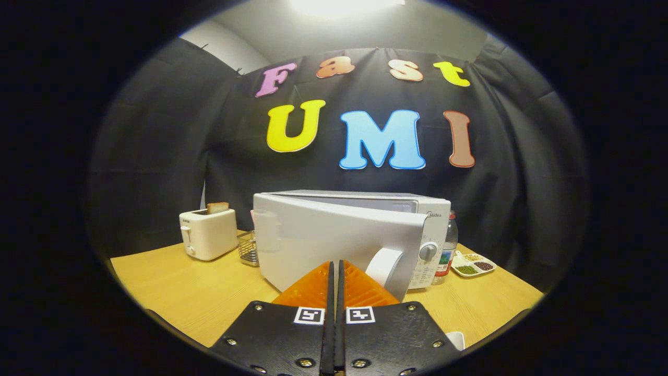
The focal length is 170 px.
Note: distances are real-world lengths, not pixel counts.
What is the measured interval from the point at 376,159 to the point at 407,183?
16.4 cm

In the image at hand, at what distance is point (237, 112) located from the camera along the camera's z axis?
2.627 ft

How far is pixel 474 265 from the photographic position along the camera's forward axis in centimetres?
35.4

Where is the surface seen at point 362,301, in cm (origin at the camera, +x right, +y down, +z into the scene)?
(1.4, 7.2, 8.2)

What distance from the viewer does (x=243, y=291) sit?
11.38 inches

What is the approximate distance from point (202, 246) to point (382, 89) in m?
1.003

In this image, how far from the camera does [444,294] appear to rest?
0.268 m

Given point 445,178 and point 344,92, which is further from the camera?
point 344,92

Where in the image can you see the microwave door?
(334, 243)

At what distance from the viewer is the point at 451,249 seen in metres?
0.309

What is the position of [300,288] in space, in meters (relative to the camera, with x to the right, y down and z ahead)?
(-0.025, 0.071, 0.096)

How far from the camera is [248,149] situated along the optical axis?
2.531ft

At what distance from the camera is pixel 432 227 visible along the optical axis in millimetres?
282

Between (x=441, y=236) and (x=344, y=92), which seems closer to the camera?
(x=441, y=236)

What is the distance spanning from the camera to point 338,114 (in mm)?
686

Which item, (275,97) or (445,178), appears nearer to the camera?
(445,178)

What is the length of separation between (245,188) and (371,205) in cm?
71.9

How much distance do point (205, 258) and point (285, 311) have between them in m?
0.522
